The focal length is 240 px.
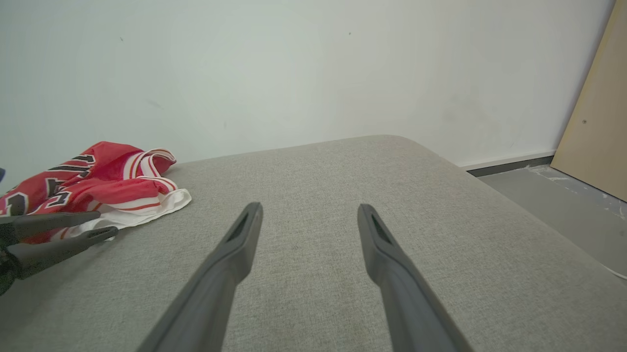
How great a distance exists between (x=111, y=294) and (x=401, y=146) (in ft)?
1.484

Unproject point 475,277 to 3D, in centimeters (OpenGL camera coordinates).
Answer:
(13.9, -8.7, -19.9)

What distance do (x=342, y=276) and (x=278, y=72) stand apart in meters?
0.578

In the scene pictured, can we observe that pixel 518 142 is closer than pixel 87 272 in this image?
No

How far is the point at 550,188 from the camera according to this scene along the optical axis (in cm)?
94.2

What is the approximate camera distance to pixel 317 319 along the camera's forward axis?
18.0 cm

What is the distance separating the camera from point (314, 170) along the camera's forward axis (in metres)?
0.368

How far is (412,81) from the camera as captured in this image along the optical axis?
0.719 meters

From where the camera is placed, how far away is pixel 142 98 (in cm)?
61.4

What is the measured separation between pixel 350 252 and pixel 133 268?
0.203m

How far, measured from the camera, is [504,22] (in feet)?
2.214

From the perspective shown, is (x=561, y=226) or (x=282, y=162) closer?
(x=282, y=162)

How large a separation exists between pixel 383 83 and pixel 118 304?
0.739 meters

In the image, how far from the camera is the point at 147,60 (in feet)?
1.892

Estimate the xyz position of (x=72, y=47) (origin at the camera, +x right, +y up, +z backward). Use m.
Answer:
(-0.555, 0.301, -0.534)

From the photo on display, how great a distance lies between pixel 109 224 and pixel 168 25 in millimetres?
506

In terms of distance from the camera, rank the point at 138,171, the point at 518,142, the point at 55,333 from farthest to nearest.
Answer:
the point at 518,142
the point at 138,171
the point at 55,333

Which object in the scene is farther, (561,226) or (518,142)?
(518,142)

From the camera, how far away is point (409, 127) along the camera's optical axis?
0.798 meters

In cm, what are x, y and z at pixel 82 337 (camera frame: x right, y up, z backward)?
(-17.3, -12.3, -17.3)

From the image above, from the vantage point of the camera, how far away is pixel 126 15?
1.727ft

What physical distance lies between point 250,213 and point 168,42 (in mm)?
658

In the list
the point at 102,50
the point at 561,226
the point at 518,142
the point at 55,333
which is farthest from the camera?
the point at 518,142
